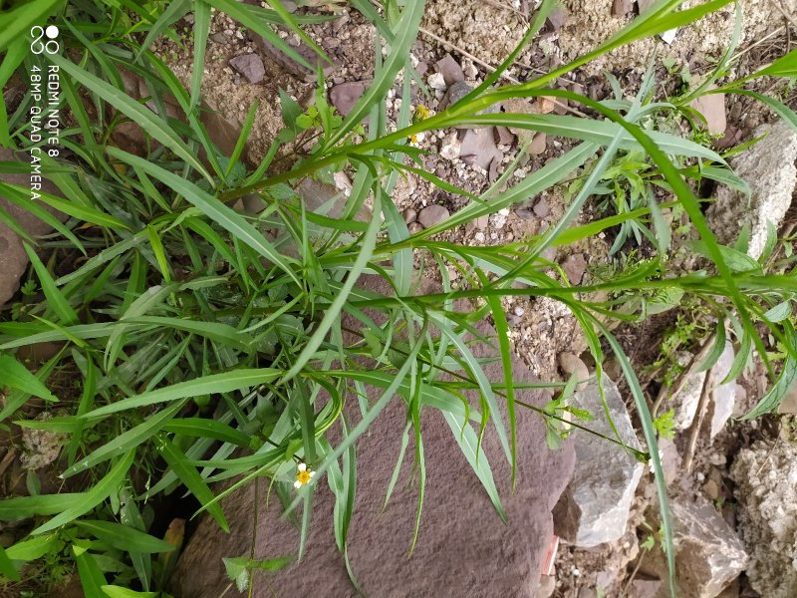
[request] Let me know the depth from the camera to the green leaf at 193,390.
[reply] 483 mm
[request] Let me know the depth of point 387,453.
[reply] 692 mm
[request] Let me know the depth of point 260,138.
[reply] 697 mm
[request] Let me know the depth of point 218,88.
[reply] 691 mm
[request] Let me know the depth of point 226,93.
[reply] 692 mm
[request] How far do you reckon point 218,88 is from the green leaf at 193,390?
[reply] 312 mm
